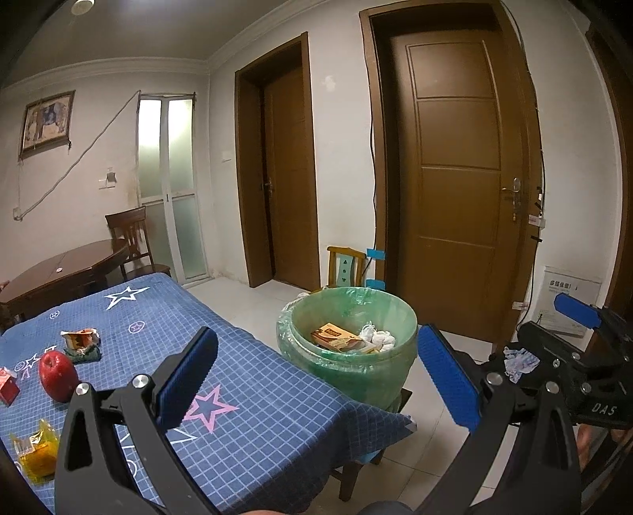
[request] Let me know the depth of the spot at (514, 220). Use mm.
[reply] 1001
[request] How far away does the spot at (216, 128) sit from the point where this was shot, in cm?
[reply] 210.2
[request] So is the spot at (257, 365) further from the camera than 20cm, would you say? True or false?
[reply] True
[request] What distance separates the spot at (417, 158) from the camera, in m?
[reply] 1.286
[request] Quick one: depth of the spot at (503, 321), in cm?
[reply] 112.0
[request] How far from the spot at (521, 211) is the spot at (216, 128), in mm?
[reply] 2700
